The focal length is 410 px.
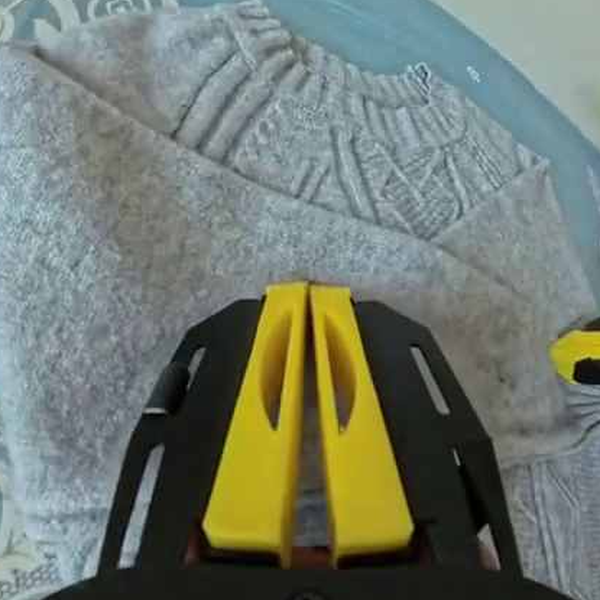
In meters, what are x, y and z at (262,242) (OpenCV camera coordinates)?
(-0.019, -0.029, 0.202)

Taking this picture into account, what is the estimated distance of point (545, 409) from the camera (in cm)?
28.7

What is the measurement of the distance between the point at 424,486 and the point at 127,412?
0.116 meters

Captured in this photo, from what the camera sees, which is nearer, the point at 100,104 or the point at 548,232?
the point at 100,104

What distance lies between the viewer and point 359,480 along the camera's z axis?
0.070 meters

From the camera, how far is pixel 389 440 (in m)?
0.077

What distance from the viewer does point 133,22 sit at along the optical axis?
0.651 feet

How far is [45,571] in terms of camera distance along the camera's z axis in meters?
0.118

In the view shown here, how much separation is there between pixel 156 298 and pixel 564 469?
0.343 m

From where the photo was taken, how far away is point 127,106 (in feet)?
0.601

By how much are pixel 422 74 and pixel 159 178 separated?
0.299 m

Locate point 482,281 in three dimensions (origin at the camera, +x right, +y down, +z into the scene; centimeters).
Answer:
(13.2, -1.4, 27.7)

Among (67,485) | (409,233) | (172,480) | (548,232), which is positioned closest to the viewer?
(172,480)

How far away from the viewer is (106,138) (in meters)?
0.169

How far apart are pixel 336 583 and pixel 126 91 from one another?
0.728 feet

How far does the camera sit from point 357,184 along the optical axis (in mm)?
248

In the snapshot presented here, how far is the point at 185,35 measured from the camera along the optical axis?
0.696 ft

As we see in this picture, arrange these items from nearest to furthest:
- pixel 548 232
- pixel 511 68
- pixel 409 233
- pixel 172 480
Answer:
pixel 172 480 → pixel 409 233 → pixel 548 232 → pixel 511 68

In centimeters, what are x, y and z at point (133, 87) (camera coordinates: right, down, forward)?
(-8.8, -11.2, 18.7)

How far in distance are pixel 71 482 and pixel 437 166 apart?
1.024ft

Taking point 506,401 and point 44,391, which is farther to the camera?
point 506,401

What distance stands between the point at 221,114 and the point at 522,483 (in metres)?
0.316

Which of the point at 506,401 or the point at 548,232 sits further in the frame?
the point at 548,232
